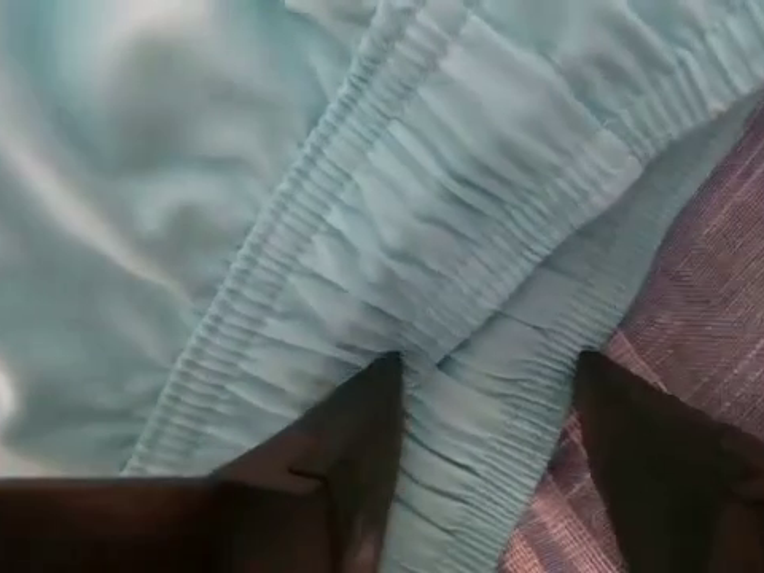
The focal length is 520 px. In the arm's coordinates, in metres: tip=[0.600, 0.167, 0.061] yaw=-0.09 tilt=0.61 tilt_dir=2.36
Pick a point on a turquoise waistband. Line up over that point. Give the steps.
Turquoise waistband: at (484, 476)
Going straight down, the gripper lands at: (489, 376)
Gap right in the image ~ 0.001 m
Gap up in the image ~ -0.020 m
Image right, in the arm's axes = (cos(yaw), sin(yaw)) = (cos(-0.09), sin(-0.09)) = (0.996, -0.090)
Image up, in the arm's axes = (-sin(yaw), cos(yaw)) = (0.090, 0.996)
Move = gap right * image right + gap up * image up = 0.001 * (0.996, -0.090) + (-0.020) * (0.090, 0.996) = (-0.001, -0.020) m
New position = tip + move = (0.600, 0.167) + (-0.001, -0.020) = (0.599, 0.147) m
Length of the move = sqrt((-0.001)**2 + (-0.020)**2) = 0.02002 m
Already lined up (within 0.02 m)? 0.02002 >= 0.02, so no
